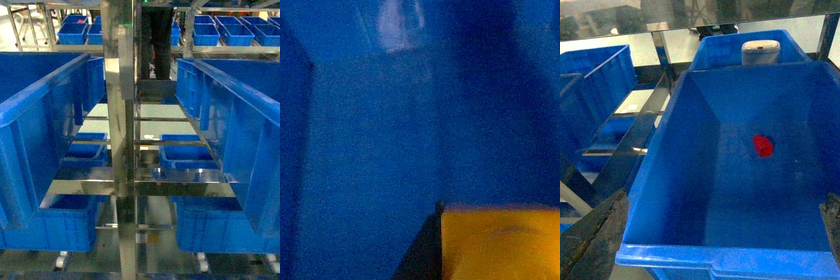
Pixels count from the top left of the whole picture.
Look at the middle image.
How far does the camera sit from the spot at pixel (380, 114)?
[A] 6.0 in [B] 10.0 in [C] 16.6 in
C
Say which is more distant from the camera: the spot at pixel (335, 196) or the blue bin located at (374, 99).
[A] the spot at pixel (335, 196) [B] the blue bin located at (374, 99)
B
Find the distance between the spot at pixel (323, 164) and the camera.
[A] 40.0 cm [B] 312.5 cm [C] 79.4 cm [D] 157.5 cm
A
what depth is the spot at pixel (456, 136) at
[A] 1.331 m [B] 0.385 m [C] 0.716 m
B
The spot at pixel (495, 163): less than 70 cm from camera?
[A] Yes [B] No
A
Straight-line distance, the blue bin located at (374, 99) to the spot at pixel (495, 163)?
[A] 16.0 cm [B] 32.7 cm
A
